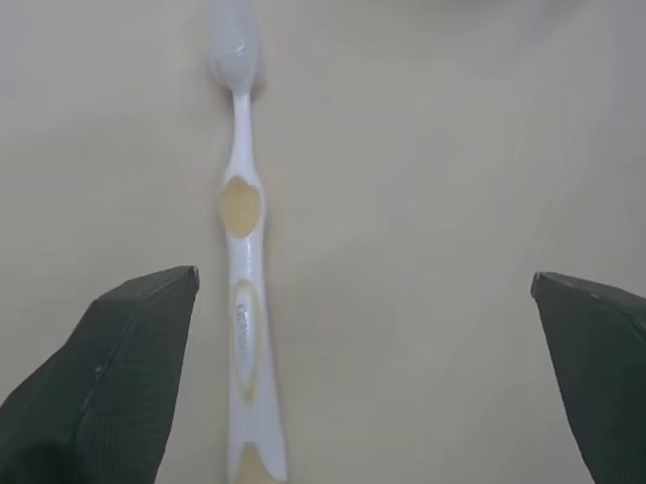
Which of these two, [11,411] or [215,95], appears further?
[215,95]

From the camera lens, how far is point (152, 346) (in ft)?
0.255

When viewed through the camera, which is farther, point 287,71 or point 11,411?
point 287,71

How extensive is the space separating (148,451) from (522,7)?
219mm

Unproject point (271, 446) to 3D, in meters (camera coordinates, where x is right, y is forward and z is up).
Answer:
(-0.016, 0.160, -0.062)

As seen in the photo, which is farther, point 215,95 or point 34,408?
point 215,95

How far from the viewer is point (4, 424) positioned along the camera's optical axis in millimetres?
59

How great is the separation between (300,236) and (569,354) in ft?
0.368

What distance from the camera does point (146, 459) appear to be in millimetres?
74

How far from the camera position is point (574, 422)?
0.274 ft

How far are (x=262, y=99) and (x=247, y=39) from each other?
0.102 feet

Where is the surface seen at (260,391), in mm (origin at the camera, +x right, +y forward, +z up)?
(-20, 167, -48)

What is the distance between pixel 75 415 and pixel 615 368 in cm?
7.0

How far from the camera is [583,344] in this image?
82 millimetres

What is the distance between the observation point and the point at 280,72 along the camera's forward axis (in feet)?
0.697

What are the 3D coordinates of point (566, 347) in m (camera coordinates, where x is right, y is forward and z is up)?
(0.041, 0.087, -0.018)

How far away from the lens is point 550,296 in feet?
0.310

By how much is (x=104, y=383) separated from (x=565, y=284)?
2.87 inches

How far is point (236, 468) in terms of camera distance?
0.525 ft

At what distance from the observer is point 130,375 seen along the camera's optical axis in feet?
0.227

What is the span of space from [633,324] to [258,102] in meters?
0.168
